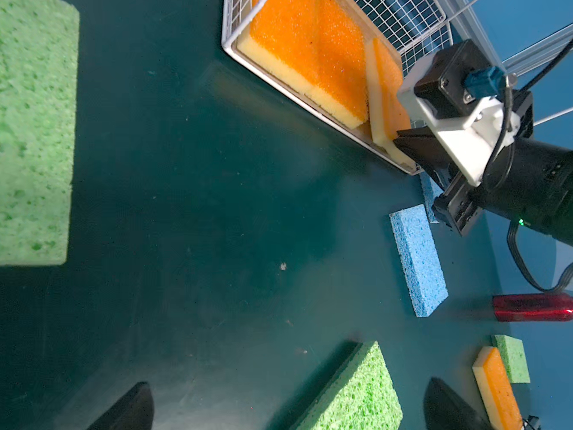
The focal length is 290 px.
Suppose the image is mirrored top-to-bottom; is the orange sponge at pixel (390,120) then positioned higher in it than the blue sponge at pixel (410,224)?
A) no B) yes
-> A
If you slide a sheet of paper up over the printed photo from its bottom edge, which of the orange sponge at pixel (390,120) or the blue sponge at pixel (410,224) gets hidden first?
A) the blue sponge B) the orange sponge
-> A
Because of the orange sponge at pixel (390,120), which side of the frame is the safe lane, right or left?
A) right B) left
-> B
Dragging the orange sponge at pixel (390,120) to the left in the image: away from the centre or toward the centre?
A) away from the centre B) toward the centre
-> B
